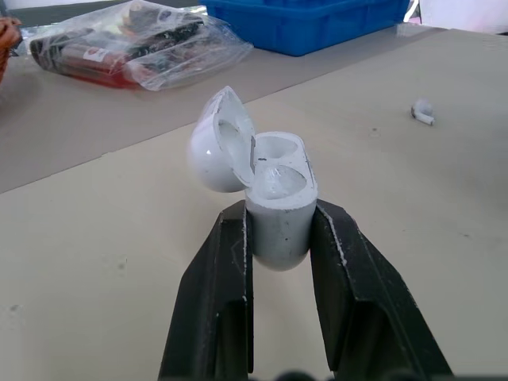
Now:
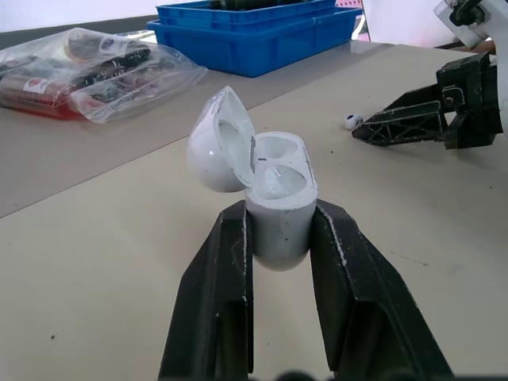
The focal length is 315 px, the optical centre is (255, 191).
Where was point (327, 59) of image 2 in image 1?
[375, 41]
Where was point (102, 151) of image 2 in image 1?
[153, 117]
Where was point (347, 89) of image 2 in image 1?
[394, 71]
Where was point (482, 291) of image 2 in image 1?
out of view
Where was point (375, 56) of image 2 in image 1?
[427, 40]
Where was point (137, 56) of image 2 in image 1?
[187, 30]
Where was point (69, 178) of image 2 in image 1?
[124, 139]
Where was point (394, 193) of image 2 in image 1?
[436, 173]
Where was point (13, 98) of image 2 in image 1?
[74, 66]
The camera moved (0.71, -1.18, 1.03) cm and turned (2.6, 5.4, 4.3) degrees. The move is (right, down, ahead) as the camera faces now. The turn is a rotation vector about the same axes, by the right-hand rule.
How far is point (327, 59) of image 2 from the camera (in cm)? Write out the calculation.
Match in image 1: (375, 41)
Lens distortion: small
With the camera's turn undone = (375, 41) rotated by (-2.6, -5.4, -4.3) degrees = (330, 55)
Disparity in y = 55 − 59 = -4 px, too small to triangulate
Depth ≈ 52.6 cm
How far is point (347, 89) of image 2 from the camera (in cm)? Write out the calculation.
Match in image 1: (394, 71)
Lens distortion: small
With the camera's turn undone = (394, 71) rotated by (-2.6, -5.4, -4.3) degrees = (350, 82)
Disparity in y = 82 − 89 = -7 px, too small to triangulate
Depth ≈ 39.4 cm
